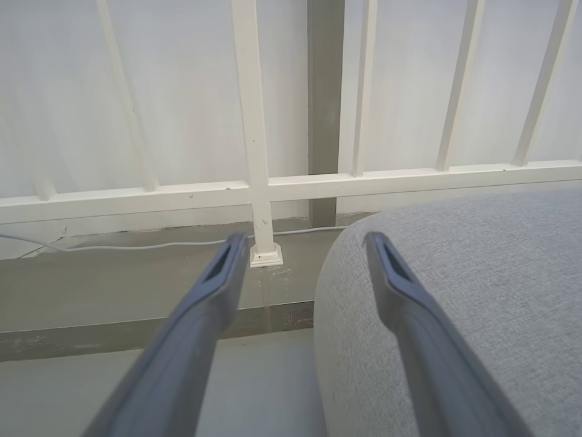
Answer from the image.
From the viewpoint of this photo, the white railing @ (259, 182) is 22.9 inches away.
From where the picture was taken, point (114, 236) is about 32.0 inches away.
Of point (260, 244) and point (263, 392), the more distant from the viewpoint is point (260, 244).
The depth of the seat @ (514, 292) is 7.5 inches.
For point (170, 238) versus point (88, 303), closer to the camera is point (88, 303).
